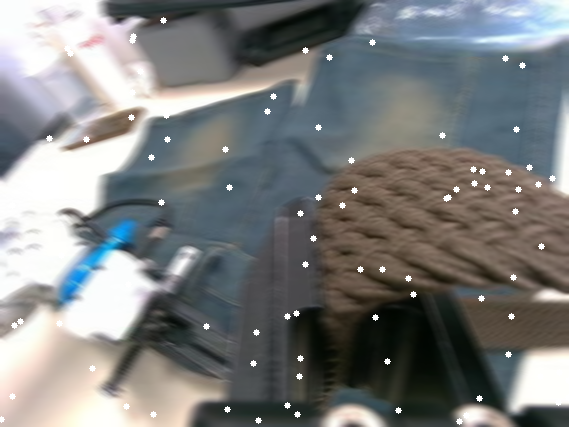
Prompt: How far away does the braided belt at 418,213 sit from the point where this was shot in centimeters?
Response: 6.2 cm

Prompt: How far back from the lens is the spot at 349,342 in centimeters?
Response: 6.4 cm

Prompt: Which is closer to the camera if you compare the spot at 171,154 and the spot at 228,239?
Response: the spot at 228,239

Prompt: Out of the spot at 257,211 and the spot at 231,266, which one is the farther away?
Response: the spot at 257,211

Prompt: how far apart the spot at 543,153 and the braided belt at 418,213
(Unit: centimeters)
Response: 30.8 cm

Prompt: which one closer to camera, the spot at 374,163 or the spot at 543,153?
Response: the spot at 374,163

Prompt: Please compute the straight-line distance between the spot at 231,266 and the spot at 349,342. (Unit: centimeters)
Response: 25.4 cm

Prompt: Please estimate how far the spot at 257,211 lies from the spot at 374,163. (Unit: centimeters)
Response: 29.0 cm

